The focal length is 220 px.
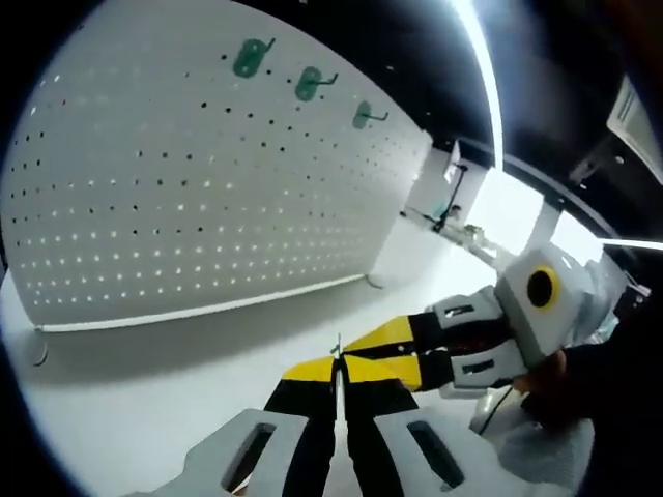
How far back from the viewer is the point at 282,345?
0.28m

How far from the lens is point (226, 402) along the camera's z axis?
17.0cm

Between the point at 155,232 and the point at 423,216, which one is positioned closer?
the point at 155,232

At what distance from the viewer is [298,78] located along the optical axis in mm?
182

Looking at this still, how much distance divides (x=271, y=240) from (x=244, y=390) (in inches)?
7.66

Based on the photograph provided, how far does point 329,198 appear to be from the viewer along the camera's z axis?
323mm

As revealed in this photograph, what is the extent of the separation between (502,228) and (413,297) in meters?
4.76

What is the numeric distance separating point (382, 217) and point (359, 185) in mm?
130

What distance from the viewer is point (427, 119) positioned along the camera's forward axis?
11.572ft

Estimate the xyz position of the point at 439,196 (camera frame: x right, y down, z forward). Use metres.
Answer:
(2.291, -1.266, 4.368)

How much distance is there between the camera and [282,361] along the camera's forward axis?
0.25m

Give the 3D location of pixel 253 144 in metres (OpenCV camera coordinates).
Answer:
(-0.086, -0.114, 0.199)

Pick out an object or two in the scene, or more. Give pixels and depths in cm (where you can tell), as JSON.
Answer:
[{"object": "white pegboard mounting plate", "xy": [207, 197], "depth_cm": 19.5}, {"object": "white table", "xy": [155, 393]}, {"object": "hook assembly", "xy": [337, 349]}]

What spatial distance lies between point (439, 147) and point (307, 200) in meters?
5.29

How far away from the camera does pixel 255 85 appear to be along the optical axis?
0.16 m

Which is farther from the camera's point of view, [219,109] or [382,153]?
[382,153]

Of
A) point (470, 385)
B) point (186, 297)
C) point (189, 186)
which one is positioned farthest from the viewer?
point (186, 297)

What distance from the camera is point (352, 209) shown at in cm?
37.7
